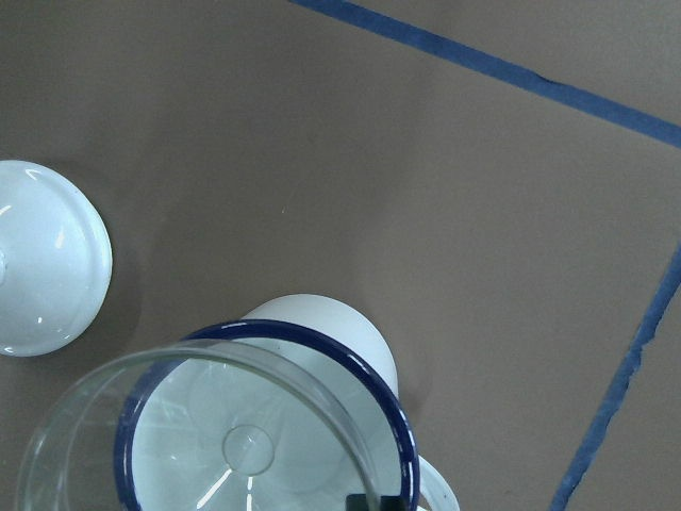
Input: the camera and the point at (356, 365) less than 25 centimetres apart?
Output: Yes.
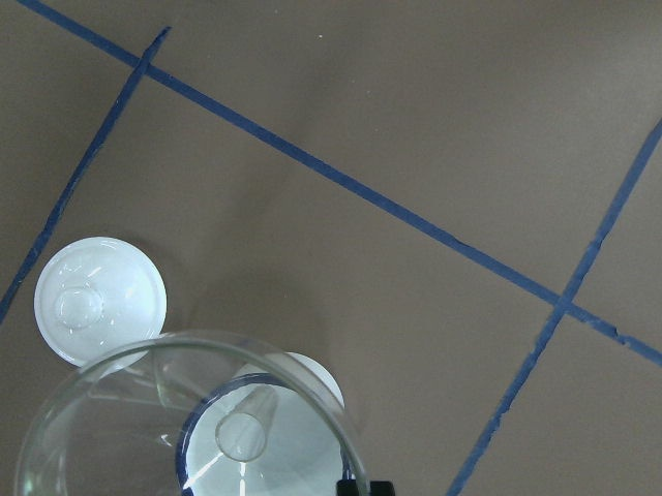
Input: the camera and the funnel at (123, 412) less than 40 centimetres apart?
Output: Yes.
